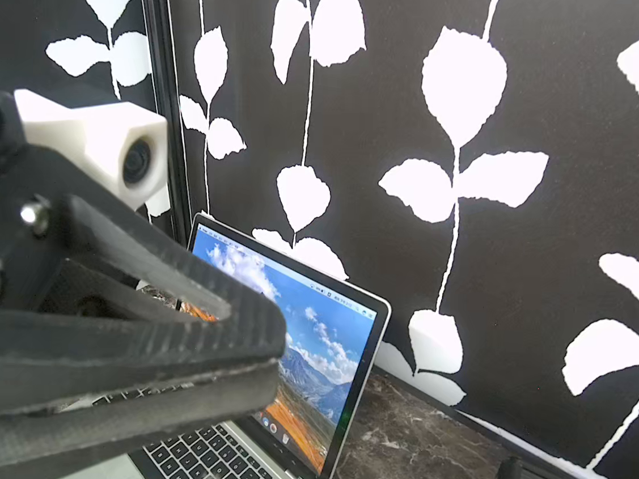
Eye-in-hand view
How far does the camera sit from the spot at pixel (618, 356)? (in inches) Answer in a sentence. The spot at pixel (618, 356) lies at roughly 16.0in from the camera.
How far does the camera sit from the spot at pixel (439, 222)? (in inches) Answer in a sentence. The spot at pixel (439, 222) lies at roughly 18.8in from the camera.
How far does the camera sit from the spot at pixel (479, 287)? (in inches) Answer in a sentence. The spot at pixel (479, 287) lies at roughly 18.5in from the camera.
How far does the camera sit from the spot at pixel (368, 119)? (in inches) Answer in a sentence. The spot at pixel (368, 119) lies at roughly 19.3in from the camera.
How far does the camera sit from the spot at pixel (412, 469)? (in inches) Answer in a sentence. The spot at pixel (412, 469) lies at roughly 16.8in from the camera.
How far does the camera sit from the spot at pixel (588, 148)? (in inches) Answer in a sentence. The spot at pixel (588, 148) lies at roughly 15.0in from the camera.
